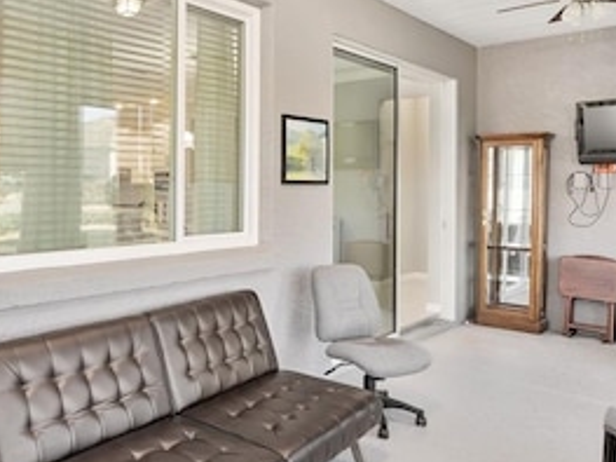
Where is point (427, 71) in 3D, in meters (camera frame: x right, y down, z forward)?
(1.02, -1.52, 5.96)

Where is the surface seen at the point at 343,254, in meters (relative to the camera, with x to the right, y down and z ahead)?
(0.20, 0.17, 4.95)

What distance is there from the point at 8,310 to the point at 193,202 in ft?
4.65

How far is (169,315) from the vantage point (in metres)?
2.79

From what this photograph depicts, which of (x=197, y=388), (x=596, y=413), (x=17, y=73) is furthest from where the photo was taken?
(x=596, y=413)

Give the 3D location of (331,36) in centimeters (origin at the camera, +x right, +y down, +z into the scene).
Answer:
(12, -141, 437)

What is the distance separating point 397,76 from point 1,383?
440 centimetres

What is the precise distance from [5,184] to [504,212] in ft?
17.6

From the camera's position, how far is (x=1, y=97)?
89.6 inches

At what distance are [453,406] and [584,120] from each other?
3.42 metres

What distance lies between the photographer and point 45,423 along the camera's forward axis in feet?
6.84

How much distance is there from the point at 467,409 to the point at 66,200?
2895 mm

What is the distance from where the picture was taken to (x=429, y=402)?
170 inches

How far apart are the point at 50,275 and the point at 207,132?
1418 mm

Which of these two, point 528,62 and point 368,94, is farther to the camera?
point 528,62

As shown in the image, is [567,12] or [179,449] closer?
[179,449]

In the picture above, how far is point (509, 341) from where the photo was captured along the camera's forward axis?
20.1ft

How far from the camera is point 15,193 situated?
2.37m

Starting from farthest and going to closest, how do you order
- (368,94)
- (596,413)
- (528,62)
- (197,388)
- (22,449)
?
(528,62) > (368,94) > (596,413) > (197,388) > (22,449)

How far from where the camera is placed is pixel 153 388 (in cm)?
257

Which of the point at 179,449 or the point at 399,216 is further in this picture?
the point at 399,216

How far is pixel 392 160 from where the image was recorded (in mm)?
5478

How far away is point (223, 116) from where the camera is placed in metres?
3.59
